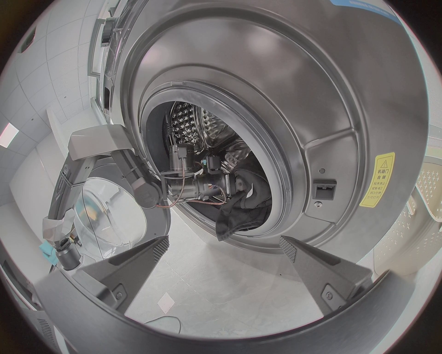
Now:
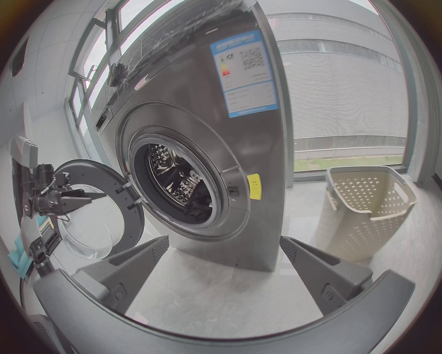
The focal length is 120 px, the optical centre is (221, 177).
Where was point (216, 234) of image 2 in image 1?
[264, 245]
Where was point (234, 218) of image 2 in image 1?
[305, 233]
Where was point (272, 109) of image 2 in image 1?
moved
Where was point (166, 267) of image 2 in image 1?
[196, 264]
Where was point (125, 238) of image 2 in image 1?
[148, 236]
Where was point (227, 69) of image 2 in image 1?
out of view
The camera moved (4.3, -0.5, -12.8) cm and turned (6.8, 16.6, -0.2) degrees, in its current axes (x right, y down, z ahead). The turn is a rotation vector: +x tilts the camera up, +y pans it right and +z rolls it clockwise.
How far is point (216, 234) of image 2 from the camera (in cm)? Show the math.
Same point in image 1: (264, 245)
Lens distortion: too large to triangulate
Depth ≈ 35.8 cm
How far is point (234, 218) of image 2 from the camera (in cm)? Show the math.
Same point in image 1: (305, 233)
Lens distortion: too large to triangulate
Depth ≈ 28.2 cm
